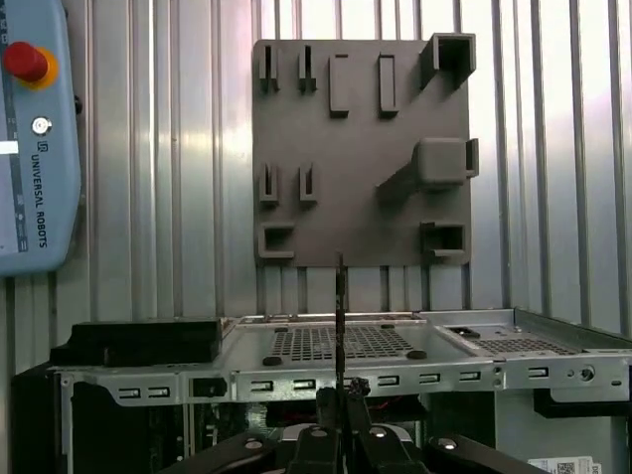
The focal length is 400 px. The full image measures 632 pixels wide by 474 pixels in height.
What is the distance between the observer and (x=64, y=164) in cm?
33.1

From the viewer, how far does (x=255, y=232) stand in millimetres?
374

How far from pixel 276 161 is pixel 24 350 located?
11.68 inches

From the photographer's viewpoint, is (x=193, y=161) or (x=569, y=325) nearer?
(x=569, y=325)

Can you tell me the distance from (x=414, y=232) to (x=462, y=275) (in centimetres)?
6.5

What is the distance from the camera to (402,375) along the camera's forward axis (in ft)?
0.68

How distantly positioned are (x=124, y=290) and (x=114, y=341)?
15.5 cm

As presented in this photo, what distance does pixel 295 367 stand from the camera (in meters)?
0.21

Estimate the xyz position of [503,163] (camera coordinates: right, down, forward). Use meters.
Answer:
(0.184, -0.072, 0.387)

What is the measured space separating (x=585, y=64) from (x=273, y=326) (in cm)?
39.9

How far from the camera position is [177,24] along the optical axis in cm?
38.3

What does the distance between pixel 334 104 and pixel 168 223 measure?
0.19m

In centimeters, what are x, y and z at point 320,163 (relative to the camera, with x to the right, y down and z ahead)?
(0.4, -6.9, 37.4)

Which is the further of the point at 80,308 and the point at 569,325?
the point at 80,308

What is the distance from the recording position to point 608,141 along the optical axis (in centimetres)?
39.1

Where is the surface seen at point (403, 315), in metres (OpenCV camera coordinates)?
(0.082, 0.074, 0.368)

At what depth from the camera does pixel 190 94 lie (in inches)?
14.93

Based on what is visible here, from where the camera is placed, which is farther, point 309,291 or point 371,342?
point 309,291

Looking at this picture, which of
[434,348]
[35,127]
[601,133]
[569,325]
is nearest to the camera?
[434,348]

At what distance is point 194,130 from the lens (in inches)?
14.89

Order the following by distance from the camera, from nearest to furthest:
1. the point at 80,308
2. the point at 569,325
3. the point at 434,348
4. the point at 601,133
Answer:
the point at 434,348
the point at 569,325
the point at 80,308
the point at 601,133

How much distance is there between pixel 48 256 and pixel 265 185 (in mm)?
194

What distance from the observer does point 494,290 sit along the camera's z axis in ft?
1.26
